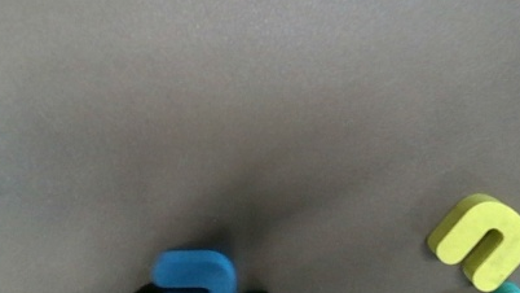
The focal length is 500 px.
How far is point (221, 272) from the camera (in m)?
0.14
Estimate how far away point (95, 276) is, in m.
0.15
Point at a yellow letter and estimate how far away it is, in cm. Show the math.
Pixel: (481, 240)
Endpoints: (450, 211), (515, 268)
Size in pixels = sqrt((515 - 450)^2 + (268 - 211)^2) = 86 px
True size: about 2.5 cm
Depth = focal length * true size / size in pixels = 500 * 2.5 / 86 = 14.5 cm
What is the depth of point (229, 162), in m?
0.15
